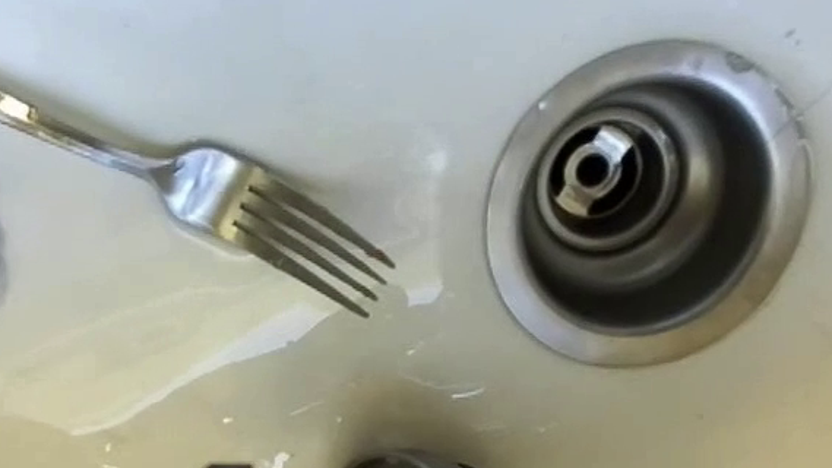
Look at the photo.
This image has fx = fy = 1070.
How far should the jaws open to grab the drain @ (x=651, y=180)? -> 11.1 cm or so.
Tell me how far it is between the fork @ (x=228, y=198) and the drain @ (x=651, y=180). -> approx 14.2 cm
